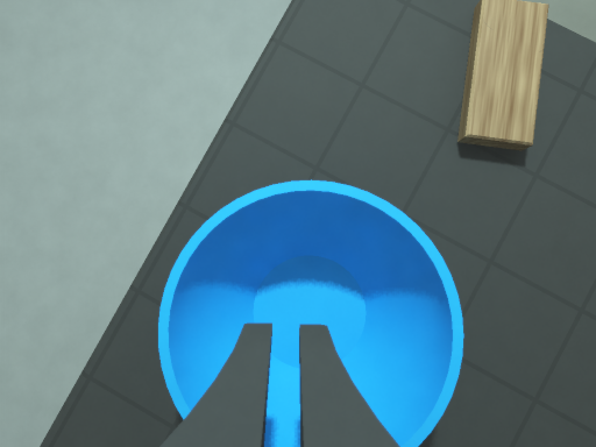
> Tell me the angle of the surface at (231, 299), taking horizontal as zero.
53°
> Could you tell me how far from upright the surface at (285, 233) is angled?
35°
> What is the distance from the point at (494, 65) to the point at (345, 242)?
3.4 in
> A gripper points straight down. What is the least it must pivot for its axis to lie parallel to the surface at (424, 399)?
14°
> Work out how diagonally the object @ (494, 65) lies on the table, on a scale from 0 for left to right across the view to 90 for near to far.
82°
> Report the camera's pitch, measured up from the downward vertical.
4°
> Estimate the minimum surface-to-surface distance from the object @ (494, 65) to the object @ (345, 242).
2.0 in
